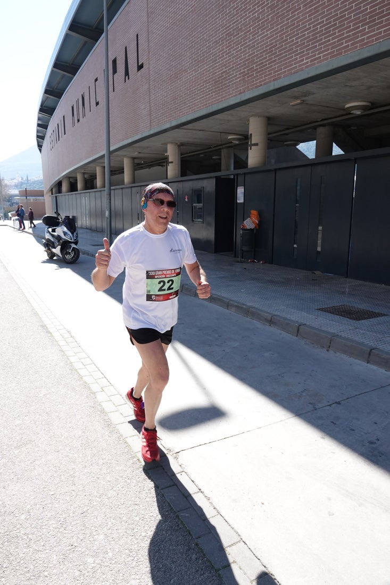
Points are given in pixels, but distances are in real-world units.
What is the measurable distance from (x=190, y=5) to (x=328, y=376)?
12313 mm

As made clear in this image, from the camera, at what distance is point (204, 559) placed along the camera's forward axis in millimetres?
2348

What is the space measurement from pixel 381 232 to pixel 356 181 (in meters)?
1.38

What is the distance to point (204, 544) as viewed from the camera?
8.01ft

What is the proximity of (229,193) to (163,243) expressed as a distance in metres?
12.2

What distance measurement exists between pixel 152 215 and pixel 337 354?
3582 millimetres

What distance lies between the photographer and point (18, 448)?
3.46 m

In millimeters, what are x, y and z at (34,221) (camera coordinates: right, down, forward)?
(-19244, -8535, 51906)

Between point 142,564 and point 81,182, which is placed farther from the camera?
point 81,182

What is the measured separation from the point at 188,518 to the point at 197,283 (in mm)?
1670

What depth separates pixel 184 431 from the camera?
12.2 feet

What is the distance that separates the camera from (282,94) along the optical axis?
1012 centimetres

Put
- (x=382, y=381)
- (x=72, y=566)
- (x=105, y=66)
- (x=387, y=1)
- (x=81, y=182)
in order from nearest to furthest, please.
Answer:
1. (x=72, y=566)
2. (x=382, y=381)
3. (x=387, y=1)
4. (x=105, y=66)
5. (x=81, y=182)

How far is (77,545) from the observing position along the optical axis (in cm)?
243

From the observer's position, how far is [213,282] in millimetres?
10039

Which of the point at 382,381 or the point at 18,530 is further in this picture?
the point at 382,381

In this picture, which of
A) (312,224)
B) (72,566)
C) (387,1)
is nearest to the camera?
(72,566)

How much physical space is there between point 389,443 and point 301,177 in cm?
900

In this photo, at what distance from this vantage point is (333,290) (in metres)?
8.97

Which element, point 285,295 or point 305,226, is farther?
point 305,226

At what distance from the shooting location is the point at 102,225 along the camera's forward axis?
2770cm

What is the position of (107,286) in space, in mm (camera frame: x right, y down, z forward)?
(-659, -46, 3262)

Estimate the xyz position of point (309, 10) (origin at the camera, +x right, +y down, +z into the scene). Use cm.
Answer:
(227, -559, 856)
